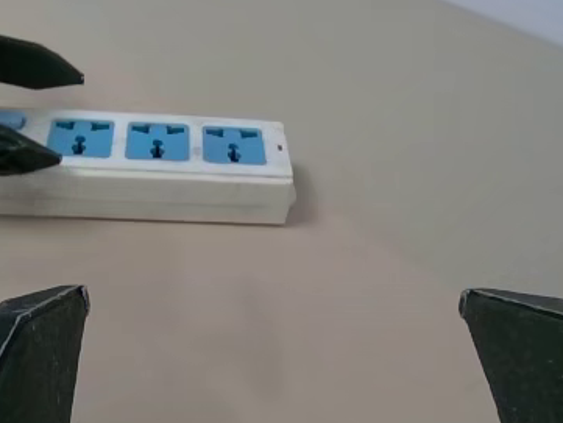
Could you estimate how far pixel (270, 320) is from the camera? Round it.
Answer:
I'd estimate 29 centimeters.
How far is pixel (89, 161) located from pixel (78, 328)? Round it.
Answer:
Approximately 23 centimeters.
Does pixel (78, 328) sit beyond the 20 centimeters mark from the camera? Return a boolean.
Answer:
False
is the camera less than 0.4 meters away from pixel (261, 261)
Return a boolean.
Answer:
True
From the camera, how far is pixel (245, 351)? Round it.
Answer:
27 centimeters or so.
